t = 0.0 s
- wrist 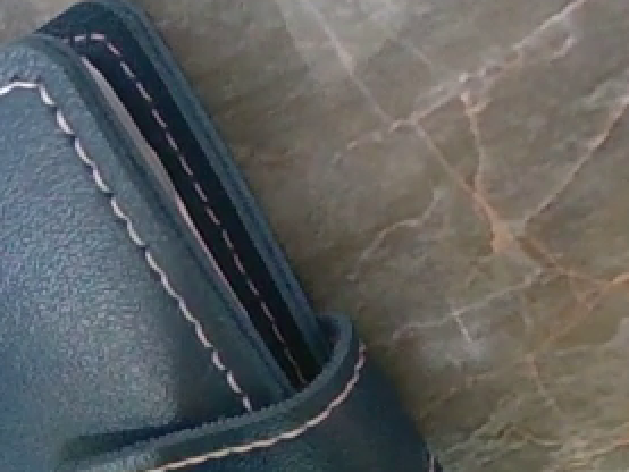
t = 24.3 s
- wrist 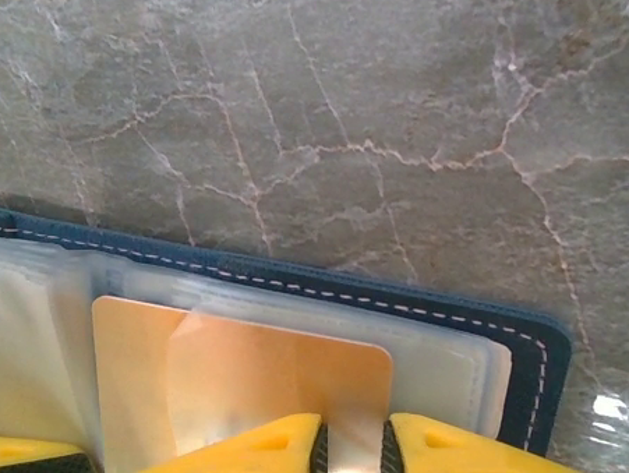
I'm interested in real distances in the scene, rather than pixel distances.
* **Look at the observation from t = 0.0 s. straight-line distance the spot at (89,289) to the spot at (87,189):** 1.1 centimeters
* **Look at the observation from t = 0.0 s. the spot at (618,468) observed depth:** 9.3 centimeters
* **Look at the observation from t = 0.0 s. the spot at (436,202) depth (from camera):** 8.6 centimeters
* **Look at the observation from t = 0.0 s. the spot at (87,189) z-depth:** 8.0 centimeters
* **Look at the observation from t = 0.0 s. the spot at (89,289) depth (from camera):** 8.6 centimeters
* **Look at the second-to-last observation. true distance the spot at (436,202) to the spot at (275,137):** 1.8 centimeters
